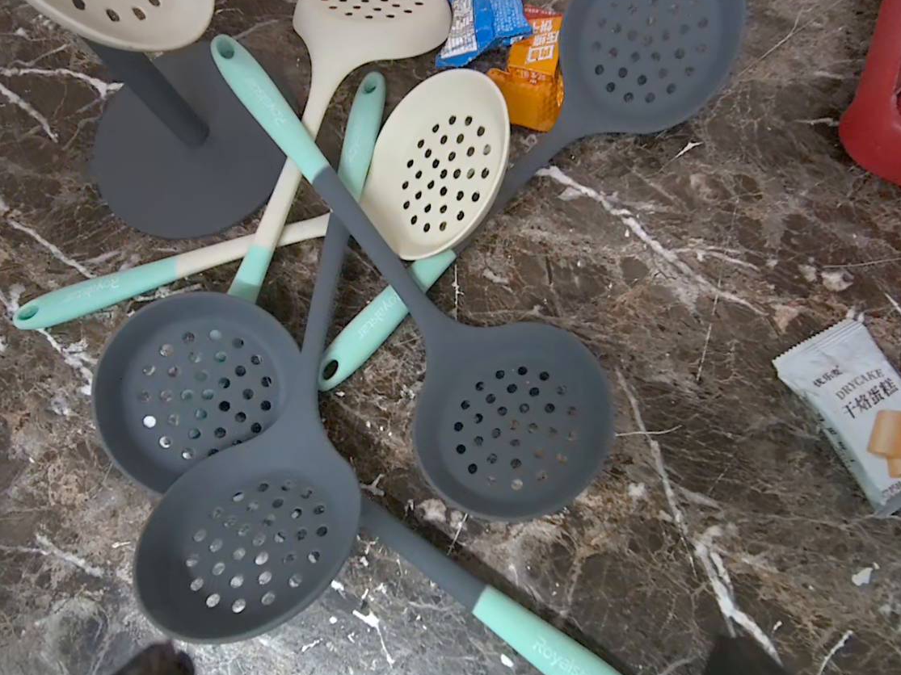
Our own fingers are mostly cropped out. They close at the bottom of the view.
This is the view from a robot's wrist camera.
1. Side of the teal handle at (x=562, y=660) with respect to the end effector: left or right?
right
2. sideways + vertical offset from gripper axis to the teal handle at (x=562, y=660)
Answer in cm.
right by 5 cm and down by 15 cm
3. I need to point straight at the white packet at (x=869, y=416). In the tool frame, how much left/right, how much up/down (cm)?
right by 21 cm and down by 6 cm
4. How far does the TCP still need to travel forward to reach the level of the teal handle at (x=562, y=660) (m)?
approx. 0.11 m
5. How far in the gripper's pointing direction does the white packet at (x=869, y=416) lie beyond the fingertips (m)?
approx. 0.17 m
